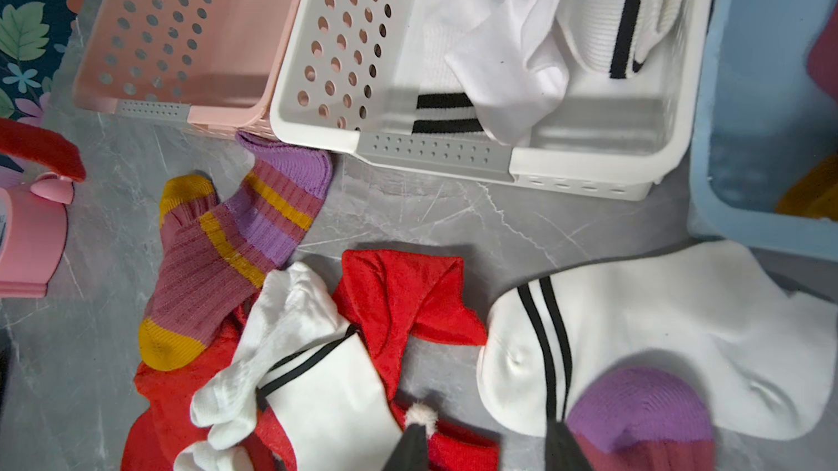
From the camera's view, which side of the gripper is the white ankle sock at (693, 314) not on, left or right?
Left
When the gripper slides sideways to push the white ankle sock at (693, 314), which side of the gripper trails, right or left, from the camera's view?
Left
